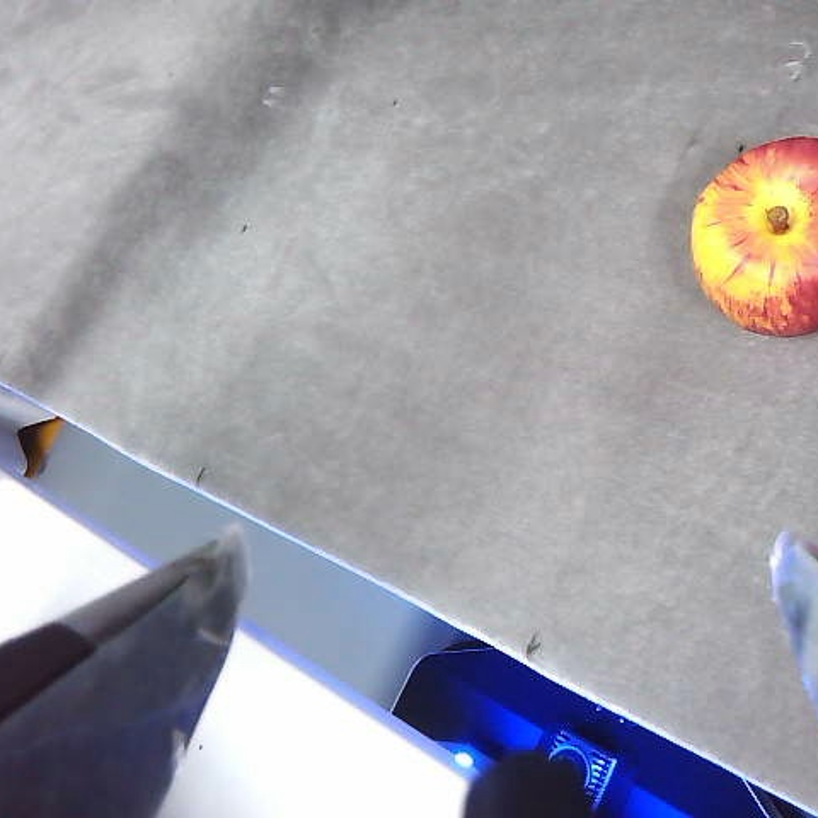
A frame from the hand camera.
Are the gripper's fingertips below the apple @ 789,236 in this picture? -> Yes.
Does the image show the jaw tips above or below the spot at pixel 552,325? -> In the image, the jaw tips are below the spot at pixel 552,325.
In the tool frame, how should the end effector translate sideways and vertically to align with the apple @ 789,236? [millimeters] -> In the gripper's own frame, pointing the fingers straight at the apple @ 789,236 calls for a shift of 99 millimeters right and 29 millimeters up.
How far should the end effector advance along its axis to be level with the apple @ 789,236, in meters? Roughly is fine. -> The approach-axis offset between the TCP and the apple @ 789,236 is 0.17 meters.
